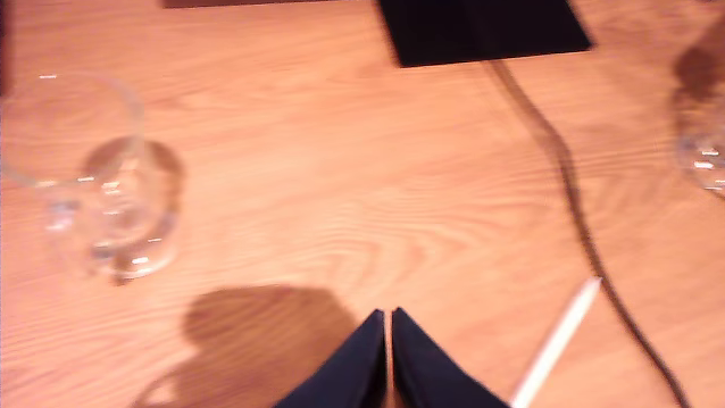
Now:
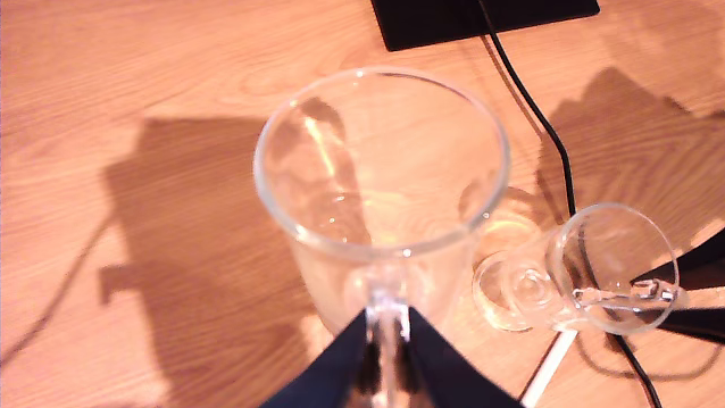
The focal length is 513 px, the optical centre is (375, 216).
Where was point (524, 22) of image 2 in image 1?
[524, 51]
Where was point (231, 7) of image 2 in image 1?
[264, 28]
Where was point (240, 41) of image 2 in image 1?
[269, 53]
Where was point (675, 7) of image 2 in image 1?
[668, 48]
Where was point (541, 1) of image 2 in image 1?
[539, 36]
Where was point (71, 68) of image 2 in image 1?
[122, 64]
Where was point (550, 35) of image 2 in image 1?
[549, 63]
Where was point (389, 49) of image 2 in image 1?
[400, 66]
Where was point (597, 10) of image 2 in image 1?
[591, 47]
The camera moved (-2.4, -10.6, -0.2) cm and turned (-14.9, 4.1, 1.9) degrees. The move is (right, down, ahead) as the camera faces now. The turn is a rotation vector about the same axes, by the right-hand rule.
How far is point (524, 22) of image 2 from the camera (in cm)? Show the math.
Same point in image 1: (524, 51)
Lens distortion: small
Corrected for the turn = (524, 51) rotated by (14.9, -4.1, -1.9) degrees = (493, -114)
Parallax in y = -114 - 22 = -136 px
Pixels from centre = -114 - 216 = -330 px
Depth = (focal length · move down - pixels from centre · move ahead) / parallax = (513 · (-10.6) - (-330) · (-0.2)) / (-136) = (-5437.8 - 66) / (-136) = -5503.8 / (-136) = 40.5 cm
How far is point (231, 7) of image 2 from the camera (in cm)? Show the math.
Same point in image 1: (264, 28)
Lens distortion: small
Corrected for the turn = (264, 28) rotated by (14.9, -4.1, -1.9) degrees = (195, -144)
Parallax in y = -144 - 7 = -151 px
Pixels from centre = -144 - 216 = -360 px
Depth = (focal length · move down - pixels from centre · move ahead) / parallax = (513 · (-10.6) - (-360) · (-0.2)) / (-151) = (-5437.8 - 72) / (-151) = -5509.8 / (-151) = 36.5 cm
